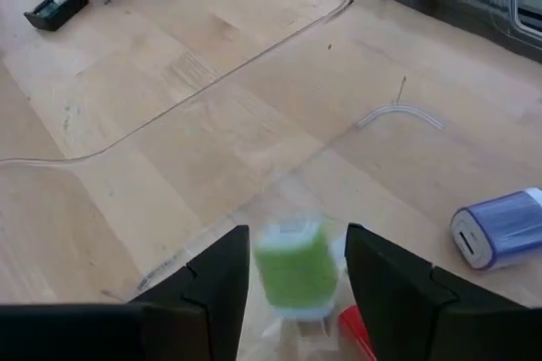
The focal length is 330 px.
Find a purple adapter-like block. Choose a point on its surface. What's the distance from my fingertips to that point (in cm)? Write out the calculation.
Where the fingertips would meet: pixel (296, 236), depth ≈ 10.9 cm
Purple adapter-like block: pixel (511, 230), depth ≈ 14.4 cm
Forward = object depth - fingertip depth = 14.4 - 10.9 = 3.5 cm
Right of the fingertips ≈ 10.0 cm
Down from the fingertips ≈ 0.3 cm
Distance = sqrt(forward^2 + right^2 + down^2) = sqrt(3.5^2 + 10.0^2 + 0.3^2) = 10.6 cm
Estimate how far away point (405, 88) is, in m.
0.23
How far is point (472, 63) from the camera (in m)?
0.23
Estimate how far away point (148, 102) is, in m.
0.26
